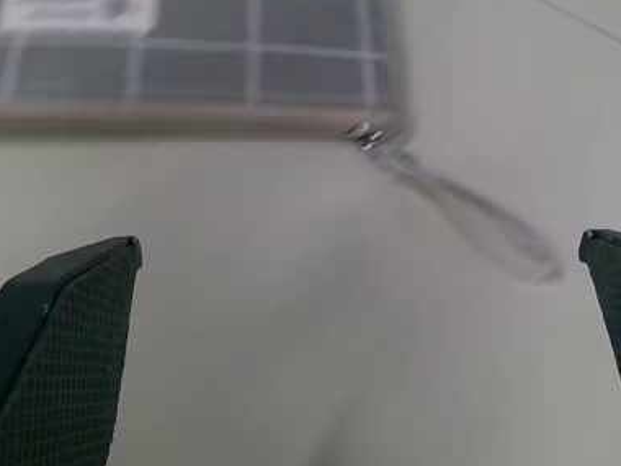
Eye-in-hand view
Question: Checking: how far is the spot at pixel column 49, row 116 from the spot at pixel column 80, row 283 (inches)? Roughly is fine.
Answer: 6

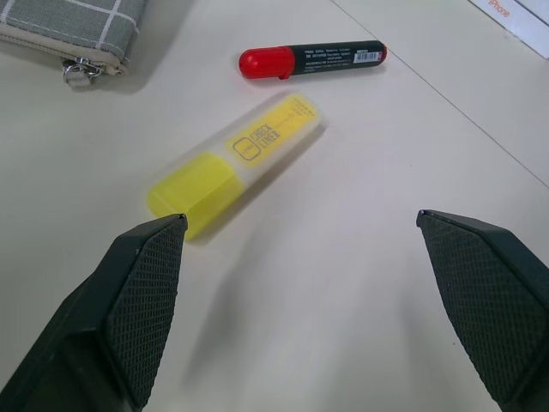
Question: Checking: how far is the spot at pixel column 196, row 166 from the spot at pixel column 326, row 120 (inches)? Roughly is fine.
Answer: 4

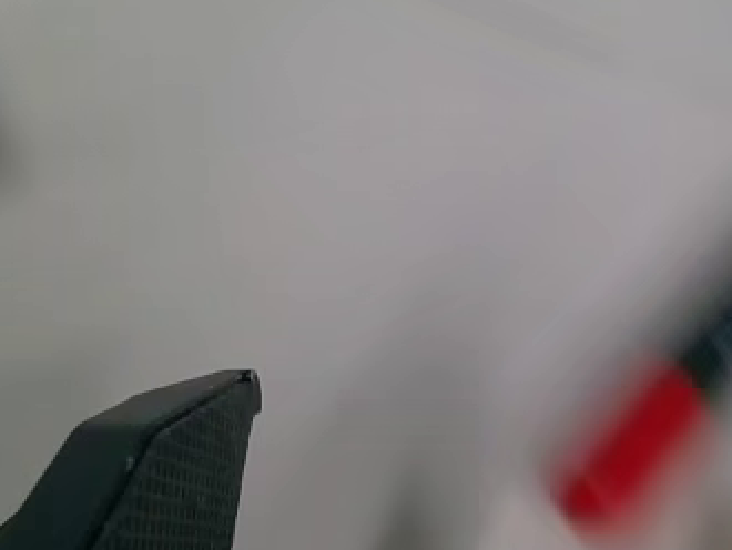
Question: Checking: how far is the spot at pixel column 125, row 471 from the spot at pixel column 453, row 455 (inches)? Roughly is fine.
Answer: 4

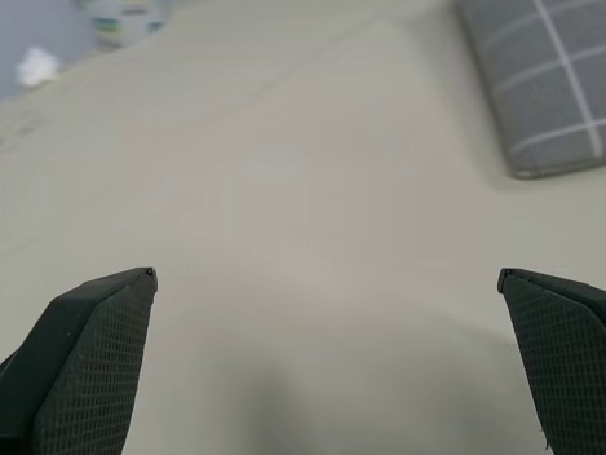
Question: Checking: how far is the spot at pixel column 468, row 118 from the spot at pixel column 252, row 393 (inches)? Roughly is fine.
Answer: 6

